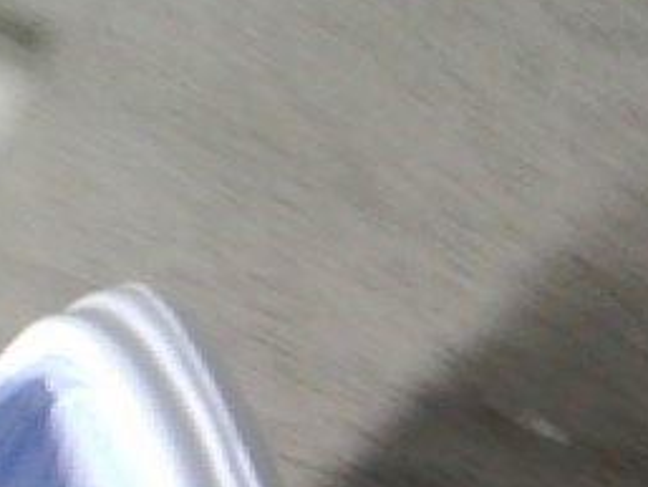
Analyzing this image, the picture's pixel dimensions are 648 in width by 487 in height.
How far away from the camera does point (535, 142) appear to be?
0.289 metres

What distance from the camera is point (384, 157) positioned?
12.95 inches

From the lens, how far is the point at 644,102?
0.268 metres

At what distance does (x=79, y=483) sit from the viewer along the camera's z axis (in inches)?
6.25

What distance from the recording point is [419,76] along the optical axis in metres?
0.327

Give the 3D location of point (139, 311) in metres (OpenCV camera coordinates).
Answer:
(-0.019, 0.007, 0.129)

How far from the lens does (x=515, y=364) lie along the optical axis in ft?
0.900

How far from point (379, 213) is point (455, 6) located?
5.6 cm

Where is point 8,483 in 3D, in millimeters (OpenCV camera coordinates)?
(-43, 32, 163)

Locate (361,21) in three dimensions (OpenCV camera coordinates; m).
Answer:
(0.010, -0.062, 0.352)

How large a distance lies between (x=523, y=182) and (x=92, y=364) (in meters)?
0.175

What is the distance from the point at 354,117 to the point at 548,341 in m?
0.102

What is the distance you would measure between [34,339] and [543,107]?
0.173 metres

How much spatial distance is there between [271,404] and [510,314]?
8.7cm

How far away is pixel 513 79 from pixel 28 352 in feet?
0.586

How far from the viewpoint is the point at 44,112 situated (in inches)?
19.60

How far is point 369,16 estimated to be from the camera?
13.82 inches

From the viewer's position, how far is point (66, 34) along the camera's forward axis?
1.637ft
